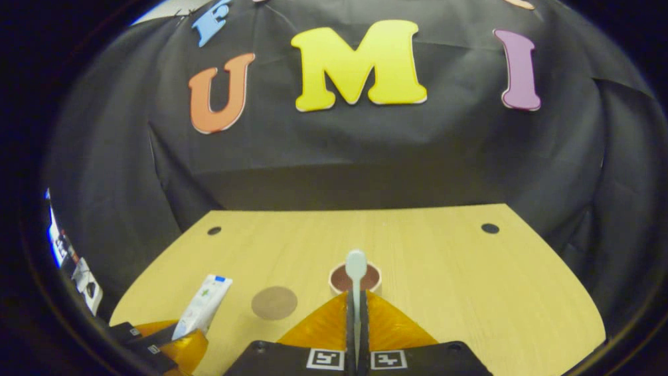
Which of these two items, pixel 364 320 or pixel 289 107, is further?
pixel 289 107

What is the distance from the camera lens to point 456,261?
1.234 ft

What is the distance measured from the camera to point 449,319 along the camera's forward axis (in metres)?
0.25

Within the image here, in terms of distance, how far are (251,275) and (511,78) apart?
89.4 centimetres

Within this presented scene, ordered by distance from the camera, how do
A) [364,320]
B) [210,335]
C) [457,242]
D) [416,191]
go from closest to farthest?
[364,320] < [210,335] < [457,242] < [416,191]

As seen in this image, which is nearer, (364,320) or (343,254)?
(364,320)

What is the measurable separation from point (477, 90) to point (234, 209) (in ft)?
2.94

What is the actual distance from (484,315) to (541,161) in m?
0.57

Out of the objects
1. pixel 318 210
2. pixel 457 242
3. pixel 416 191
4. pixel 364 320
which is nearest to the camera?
pixel 364 320

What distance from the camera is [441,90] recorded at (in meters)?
0.46

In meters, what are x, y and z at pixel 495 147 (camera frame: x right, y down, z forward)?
(0.450, -0.143, 0.470)

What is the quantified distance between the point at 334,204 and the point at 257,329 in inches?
17.91

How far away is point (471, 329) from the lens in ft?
0.70

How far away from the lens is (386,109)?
0.52 metres

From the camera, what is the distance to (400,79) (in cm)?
47.6

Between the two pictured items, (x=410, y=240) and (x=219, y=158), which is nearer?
(x=410, y=240)

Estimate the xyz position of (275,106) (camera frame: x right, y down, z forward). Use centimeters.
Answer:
(-17.7, -27.2, 57.3)

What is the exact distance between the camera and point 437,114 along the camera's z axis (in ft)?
1.58

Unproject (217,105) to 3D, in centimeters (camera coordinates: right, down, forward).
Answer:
(-40.2, -31.7, 59.5)

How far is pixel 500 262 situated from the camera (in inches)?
13.12

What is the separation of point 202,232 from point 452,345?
0.74 meters

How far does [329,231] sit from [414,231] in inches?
8.76

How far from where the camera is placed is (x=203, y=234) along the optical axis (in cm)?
58.7
